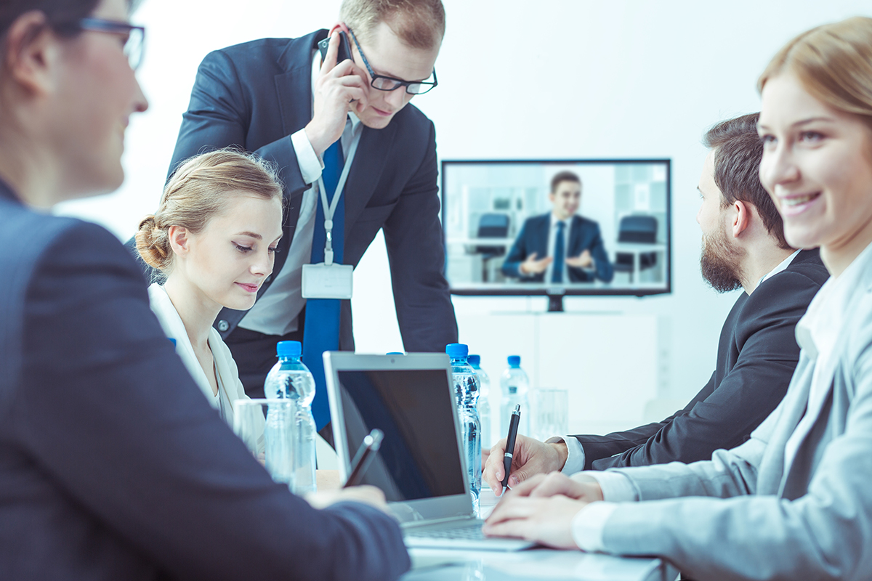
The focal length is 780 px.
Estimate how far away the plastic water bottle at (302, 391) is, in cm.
142.1
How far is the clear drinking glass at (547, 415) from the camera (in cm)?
241.4
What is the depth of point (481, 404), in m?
2.181
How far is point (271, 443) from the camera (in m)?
1.220
